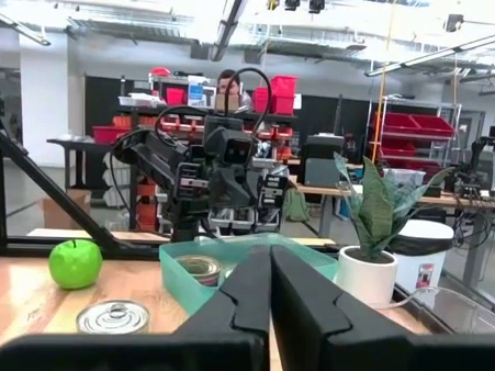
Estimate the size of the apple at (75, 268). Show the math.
Real size ~ 7.6 cm
Endpoints: (72, 240), (78, 288)
Size in the image = sqrt((78 - 72)**2 + (288 - 240)**2) = 48 px
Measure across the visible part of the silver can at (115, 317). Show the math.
Real size ~ 8.8 cm
Endpoints: (77, 317), (149, 317)
Size in the image = 149 - 77 = 72 px
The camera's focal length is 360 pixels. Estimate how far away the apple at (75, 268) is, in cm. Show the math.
Distance from the camera = focal length * real size / size in the image = 360 * 7.6 / 48 = 57.0 cm
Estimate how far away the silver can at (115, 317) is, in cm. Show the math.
Distance from the camera = focal length * real size / size in the image = 360 * 8.8 / 72 = 44.0 cm
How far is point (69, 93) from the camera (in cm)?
498.0
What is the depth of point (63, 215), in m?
3.200
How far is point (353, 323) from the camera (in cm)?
6.1
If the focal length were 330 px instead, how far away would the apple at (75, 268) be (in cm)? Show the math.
Distance from the camera = focal length * real size / size in the image = 330 * 7.6 / 48 = 52.2 cm
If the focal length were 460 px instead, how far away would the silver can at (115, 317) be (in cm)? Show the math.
Distance from the camera = focal length * real size / size in the image = 460 * 8.8 / 72 = 56.2 cm
